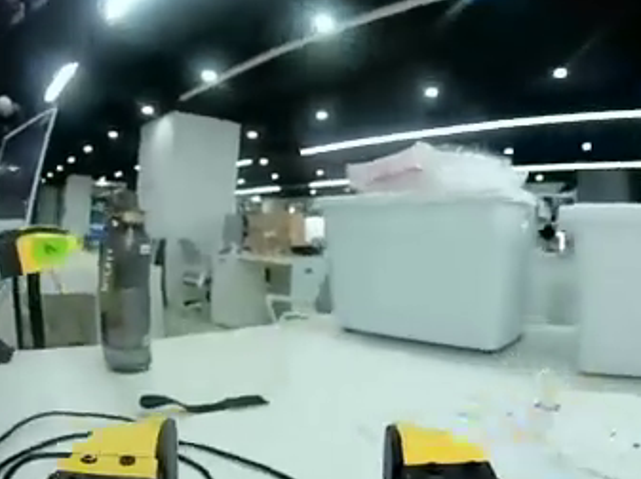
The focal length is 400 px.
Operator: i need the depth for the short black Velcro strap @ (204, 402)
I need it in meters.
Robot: About 0.42 m.
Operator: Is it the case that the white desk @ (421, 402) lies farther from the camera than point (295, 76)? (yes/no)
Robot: No.
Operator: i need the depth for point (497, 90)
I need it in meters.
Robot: About 4.18 m.
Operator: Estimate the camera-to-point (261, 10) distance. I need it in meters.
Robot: About 3.11 m.
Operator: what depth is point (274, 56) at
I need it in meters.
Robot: About 3.71 m.
